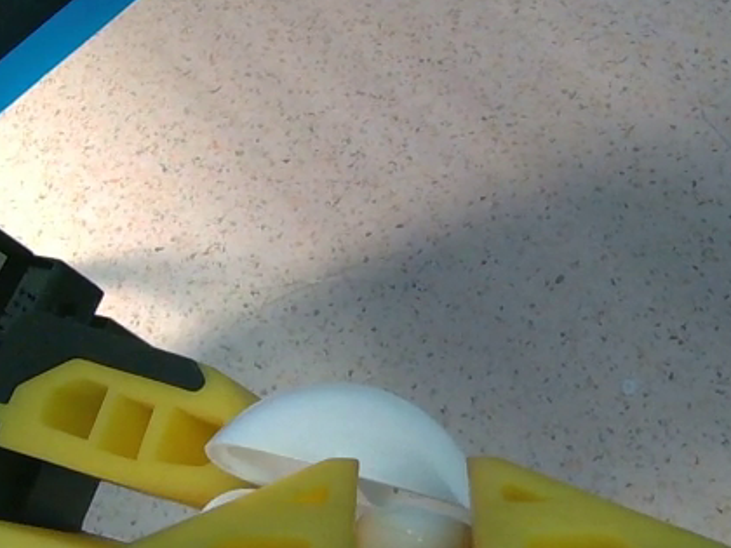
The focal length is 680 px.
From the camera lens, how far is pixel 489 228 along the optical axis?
373 millimetres

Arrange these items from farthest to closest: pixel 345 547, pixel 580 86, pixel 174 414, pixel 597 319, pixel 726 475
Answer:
pixel 580 86 > pixel 597 319 > pixel 726 475 > pixel 174 414 > pixel 345 547

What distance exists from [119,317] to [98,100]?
17.8 centimetres

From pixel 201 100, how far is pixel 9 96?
0.19 metres

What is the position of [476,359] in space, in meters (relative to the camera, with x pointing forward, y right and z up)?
(0.350, 0.057, -0.044)

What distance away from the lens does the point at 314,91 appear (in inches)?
17.52

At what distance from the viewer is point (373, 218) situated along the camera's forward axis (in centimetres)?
39.8

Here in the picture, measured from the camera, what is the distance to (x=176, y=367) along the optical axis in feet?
0.45

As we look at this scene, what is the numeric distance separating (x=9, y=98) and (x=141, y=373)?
507mm

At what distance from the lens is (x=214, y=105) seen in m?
0.47

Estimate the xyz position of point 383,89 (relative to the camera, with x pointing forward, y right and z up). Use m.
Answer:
(0.429, 0.012, 0.117)

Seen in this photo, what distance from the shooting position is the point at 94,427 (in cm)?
13.3

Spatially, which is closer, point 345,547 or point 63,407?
point 345,547

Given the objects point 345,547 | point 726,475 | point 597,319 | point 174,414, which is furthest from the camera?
point 597,319

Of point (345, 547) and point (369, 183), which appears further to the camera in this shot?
point (369, 183)

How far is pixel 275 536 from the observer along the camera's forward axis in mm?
73

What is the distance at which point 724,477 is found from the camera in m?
0.30

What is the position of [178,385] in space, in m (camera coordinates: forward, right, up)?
(0.135, -0.036, -0.021)

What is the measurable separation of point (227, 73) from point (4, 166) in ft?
0.60

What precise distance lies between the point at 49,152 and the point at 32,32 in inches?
5.92

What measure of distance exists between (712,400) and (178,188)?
0.34 metres

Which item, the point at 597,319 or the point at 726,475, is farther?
the point at 597,319

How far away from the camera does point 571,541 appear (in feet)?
0.23
